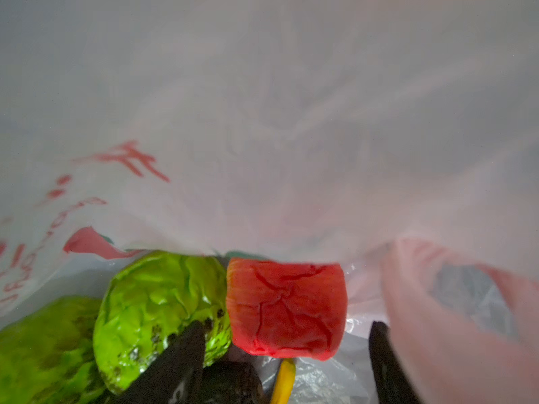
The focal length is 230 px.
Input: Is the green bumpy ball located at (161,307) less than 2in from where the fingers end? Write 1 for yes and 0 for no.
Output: 0
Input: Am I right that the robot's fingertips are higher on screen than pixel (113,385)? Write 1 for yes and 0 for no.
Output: 1
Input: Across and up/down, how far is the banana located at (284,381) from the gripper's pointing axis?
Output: left by 0.2in, then down by 3.2in
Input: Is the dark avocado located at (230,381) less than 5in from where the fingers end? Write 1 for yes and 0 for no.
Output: 1
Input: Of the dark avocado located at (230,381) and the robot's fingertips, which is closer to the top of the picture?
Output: the robot's fingertips
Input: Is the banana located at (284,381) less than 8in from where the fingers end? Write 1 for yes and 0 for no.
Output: 1
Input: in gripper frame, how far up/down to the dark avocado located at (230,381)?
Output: down by 2.5in
